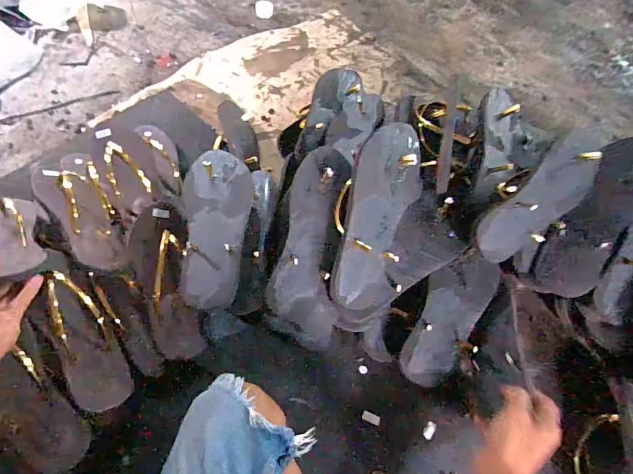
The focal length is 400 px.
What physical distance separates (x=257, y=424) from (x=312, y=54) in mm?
828

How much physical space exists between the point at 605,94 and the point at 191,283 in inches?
46.70

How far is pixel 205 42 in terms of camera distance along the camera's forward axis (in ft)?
3.147

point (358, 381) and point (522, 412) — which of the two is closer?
point (522, 412)

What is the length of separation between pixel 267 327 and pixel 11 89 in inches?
31.18

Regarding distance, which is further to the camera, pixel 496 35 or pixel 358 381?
pixel 496 35

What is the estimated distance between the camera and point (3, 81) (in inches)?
33.83

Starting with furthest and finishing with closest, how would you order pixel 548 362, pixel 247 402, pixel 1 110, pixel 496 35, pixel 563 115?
pixel 496 35 → pixel 563 115 → pixel 1 110 → pixel 548 362 → pixel 247 402

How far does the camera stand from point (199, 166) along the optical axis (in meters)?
0.605

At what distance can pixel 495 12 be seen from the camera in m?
1.179

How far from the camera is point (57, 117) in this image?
2.679 feet

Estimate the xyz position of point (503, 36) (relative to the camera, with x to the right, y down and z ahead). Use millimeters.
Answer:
(497, -532, 1155)

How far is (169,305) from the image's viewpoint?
57.7 centimetres

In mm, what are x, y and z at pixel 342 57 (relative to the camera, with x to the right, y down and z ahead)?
(56, -415, 975)

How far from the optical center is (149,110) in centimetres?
83.4

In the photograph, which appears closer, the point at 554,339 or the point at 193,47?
the point at 554,339

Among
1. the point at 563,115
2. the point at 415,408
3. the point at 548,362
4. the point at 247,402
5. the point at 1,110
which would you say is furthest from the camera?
the point at 563,115

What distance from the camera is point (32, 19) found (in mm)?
952

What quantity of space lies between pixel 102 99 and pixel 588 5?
1700 millimetres

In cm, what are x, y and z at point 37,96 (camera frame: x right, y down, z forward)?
(-60.5, -30.1, 85.0)

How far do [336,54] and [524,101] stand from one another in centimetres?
44.0

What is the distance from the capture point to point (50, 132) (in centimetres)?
79.1

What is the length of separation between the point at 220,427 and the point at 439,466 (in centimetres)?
31.3
